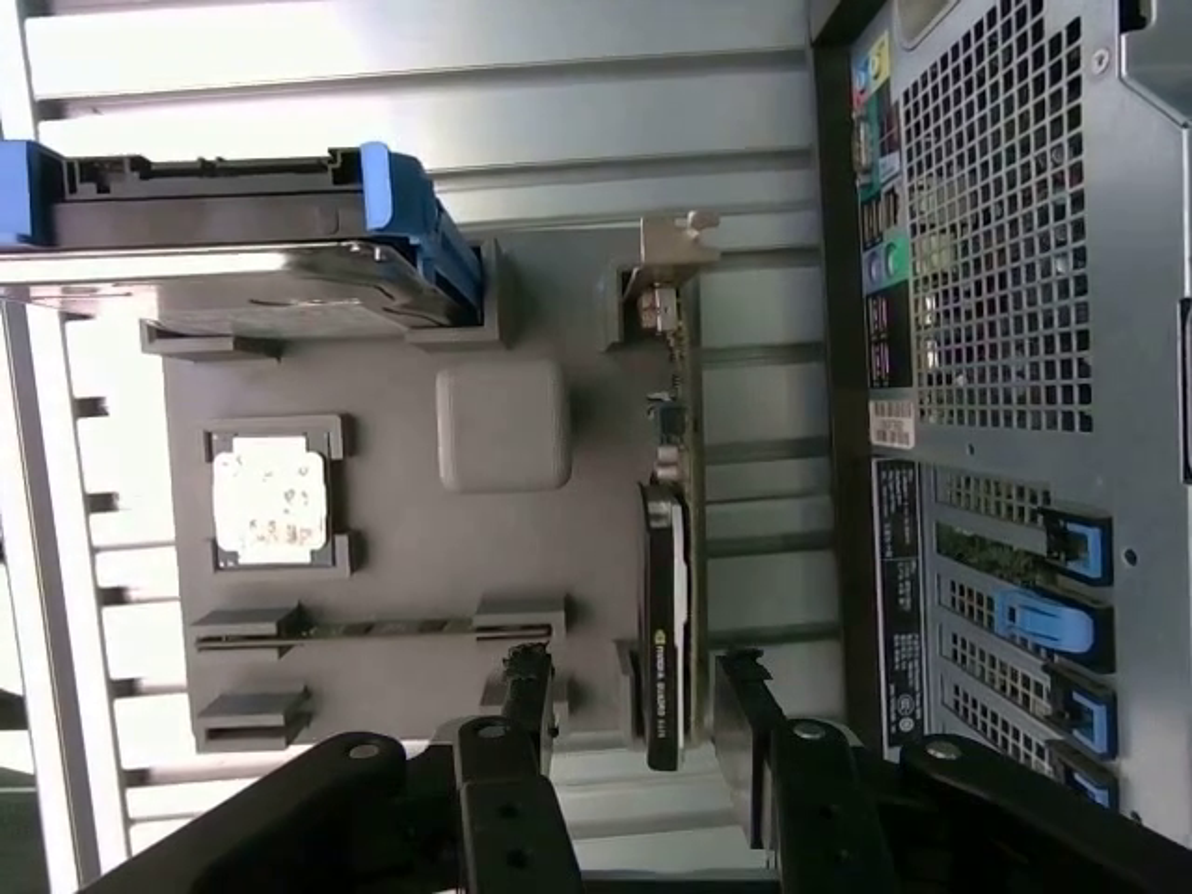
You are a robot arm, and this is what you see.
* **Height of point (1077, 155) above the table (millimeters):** 140
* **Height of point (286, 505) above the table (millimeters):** 22
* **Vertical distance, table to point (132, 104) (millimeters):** 0
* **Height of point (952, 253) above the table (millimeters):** 83
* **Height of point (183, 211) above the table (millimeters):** 155
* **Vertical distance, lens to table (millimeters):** 305
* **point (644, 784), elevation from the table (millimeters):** 0
